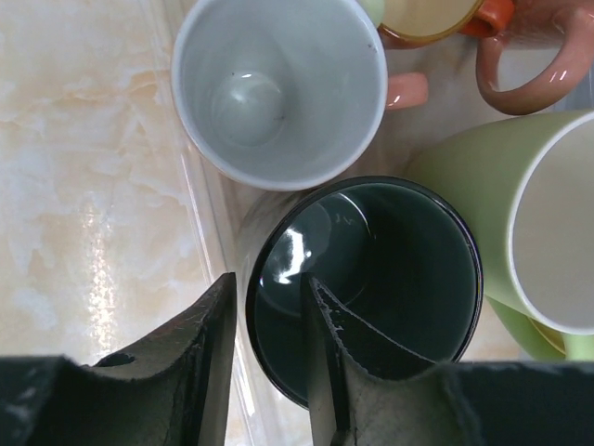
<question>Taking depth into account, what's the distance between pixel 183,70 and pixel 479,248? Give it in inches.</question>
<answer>Roughly 4.7 in in a straight line.</answer>
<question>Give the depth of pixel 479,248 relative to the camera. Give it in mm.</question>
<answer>About 152 mm from the camera.</answer>
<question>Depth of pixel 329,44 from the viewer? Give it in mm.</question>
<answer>Around 143 mm.</answer>
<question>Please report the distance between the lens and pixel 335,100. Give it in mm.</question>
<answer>Around 153 mm.</answer>
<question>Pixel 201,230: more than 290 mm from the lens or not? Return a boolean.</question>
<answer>False</answer>
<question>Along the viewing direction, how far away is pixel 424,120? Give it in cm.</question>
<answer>Maybe 23.5 cm.</answer>
